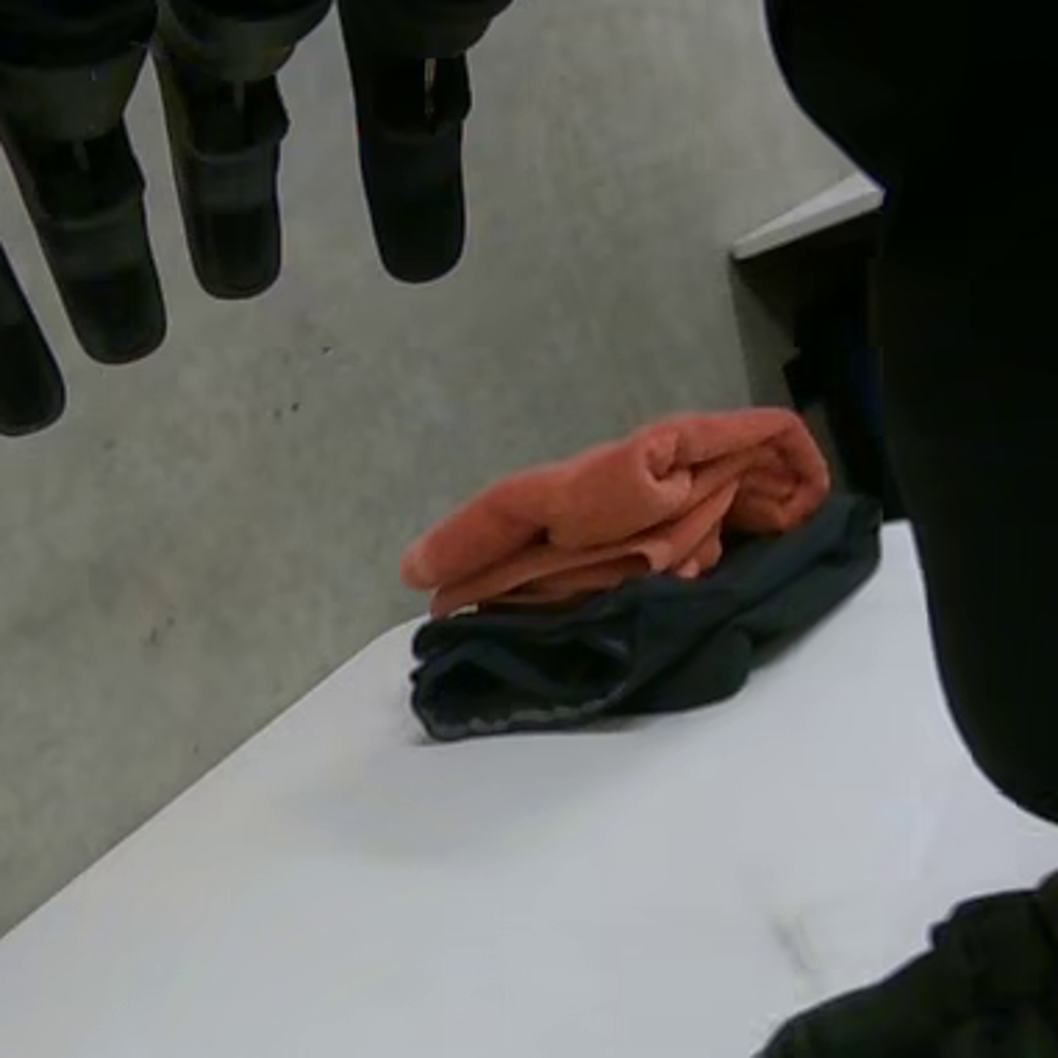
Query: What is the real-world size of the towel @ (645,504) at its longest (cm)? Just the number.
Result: 23.8
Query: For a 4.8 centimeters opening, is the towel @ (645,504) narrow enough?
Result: nope
